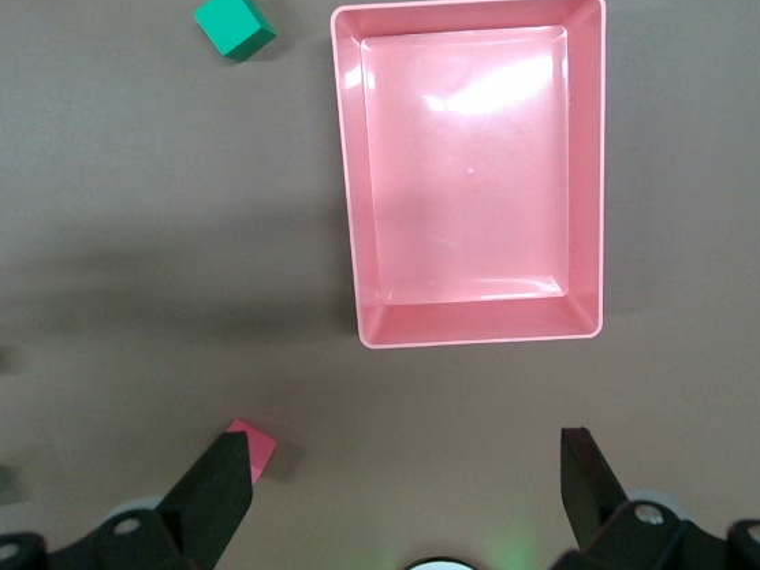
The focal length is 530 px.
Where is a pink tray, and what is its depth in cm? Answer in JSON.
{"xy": [472, 99], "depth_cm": 57.1}
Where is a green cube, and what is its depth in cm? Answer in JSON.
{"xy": [228, 17], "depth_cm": 50.9}
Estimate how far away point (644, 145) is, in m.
0.578
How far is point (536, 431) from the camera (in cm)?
66.0
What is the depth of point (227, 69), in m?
0.565
